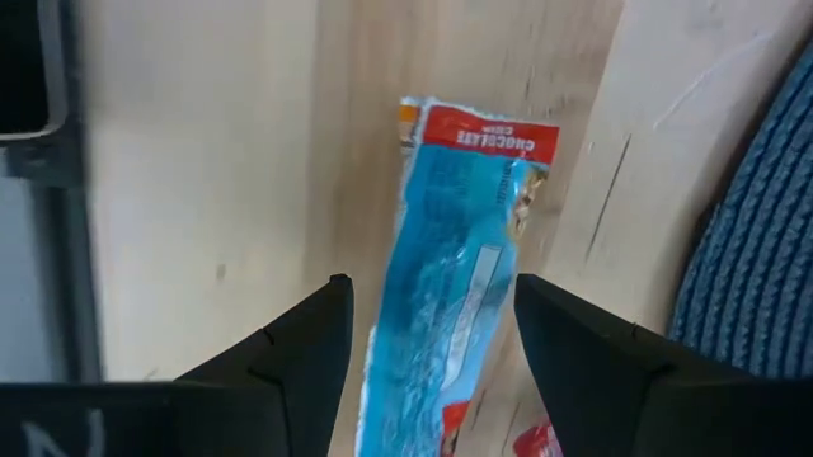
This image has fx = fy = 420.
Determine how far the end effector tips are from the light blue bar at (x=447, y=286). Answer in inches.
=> 0.4 inches
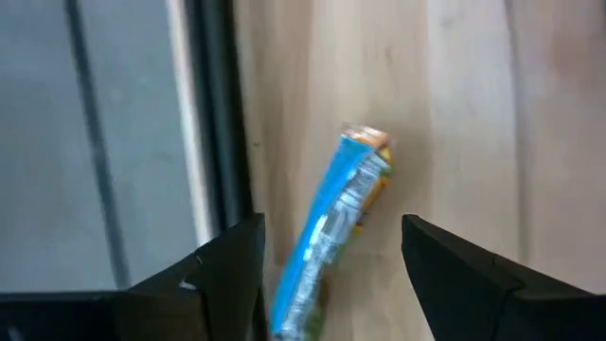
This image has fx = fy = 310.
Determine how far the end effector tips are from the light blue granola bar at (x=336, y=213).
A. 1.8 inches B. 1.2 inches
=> B.
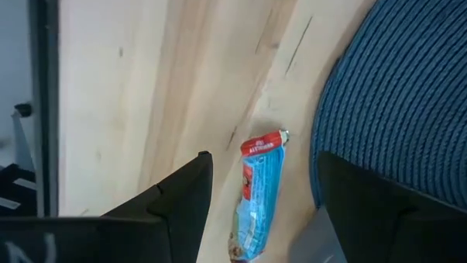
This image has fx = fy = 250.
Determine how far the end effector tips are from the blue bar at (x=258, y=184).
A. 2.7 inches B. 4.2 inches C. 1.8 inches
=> A.
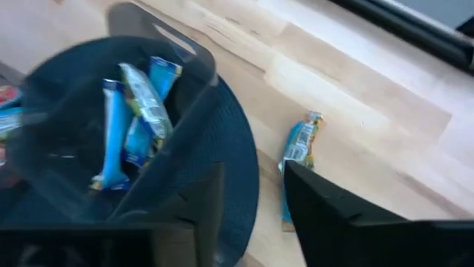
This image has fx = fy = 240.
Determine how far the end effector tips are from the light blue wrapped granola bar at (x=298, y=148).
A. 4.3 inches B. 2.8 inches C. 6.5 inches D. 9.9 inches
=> C.
